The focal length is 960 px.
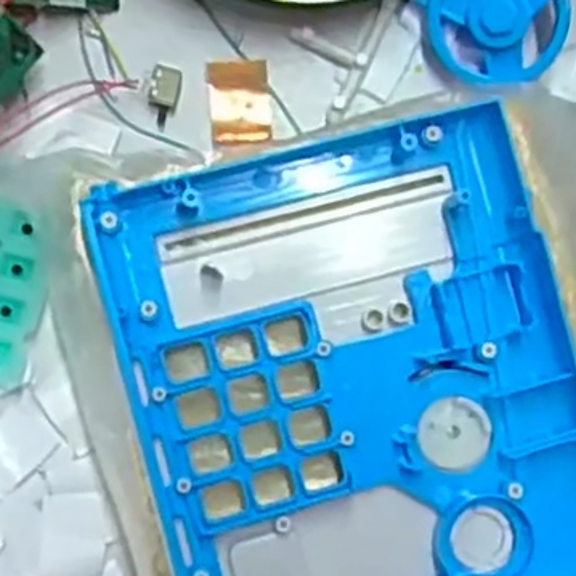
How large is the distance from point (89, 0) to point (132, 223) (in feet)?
0.288

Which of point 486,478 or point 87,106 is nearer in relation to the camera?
point 486,478

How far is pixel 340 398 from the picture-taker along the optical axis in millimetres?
299

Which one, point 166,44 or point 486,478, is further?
point 166,44

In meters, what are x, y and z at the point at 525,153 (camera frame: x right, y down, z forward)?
(0.075, -0.043, 0.301)

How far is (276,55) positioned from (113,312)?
0.376 feet

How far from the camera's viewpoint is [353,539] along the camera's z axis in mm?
302

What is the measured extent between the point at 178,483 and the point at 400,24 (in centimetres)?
17.4

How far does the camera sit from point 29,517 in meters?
0.323

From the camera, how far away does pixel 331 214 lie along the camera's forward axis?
30.8 centimetres

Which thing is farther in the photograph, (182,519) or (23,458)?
(23,458)

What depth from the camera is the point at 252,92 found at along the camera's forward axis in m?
0.337

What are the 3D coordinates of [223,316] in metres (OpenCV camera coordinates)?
(-0.020, 0.009, 0.300)

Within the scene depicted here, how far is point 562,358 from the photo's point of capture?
0.961 ft

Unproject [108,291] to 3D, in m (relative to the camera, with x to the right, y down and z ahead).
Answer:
(-0.052, 0.001, 0.287)

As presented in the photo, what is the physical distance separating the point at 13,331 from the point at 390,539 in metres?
0.140

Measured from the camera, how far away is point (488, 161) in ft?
0.984

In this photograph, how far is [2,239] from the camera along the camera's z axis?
1.044 feet

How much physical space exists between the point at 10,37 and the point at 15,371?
10.7 centimetres

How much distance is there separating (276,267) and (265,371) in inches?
1.33

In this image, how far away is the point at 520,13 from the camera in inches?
12.64
